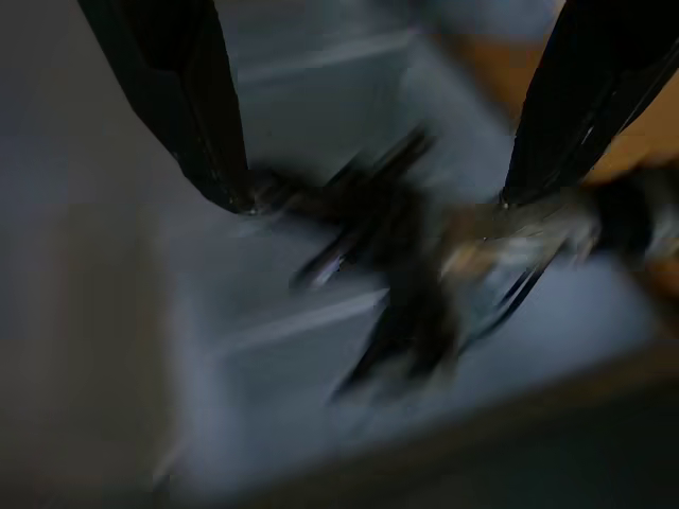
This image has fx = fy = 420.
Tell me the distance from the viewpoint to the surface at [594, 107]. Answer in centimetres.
7.3 cm
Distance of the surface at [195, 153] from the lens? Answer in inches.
3.1 in
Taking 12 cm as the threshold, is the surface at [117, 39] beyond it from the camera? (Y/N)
N
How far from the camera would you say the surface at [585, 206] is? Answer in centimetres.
27.2 cm
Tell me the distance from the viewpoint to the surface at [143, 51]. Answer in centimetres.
6.3 cm
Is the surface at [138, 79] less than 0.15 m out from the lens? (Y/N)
Y
